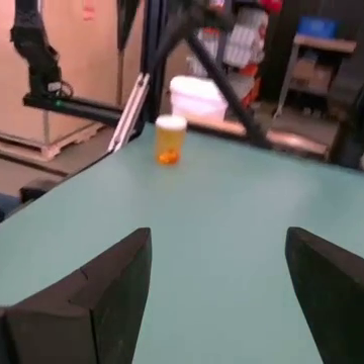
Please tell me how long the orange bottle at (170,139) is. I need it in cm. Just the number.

7.5

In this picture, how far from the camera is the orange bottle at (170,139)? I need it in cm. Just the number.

48.2

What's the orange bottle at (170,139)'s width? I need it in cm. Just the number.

4.1

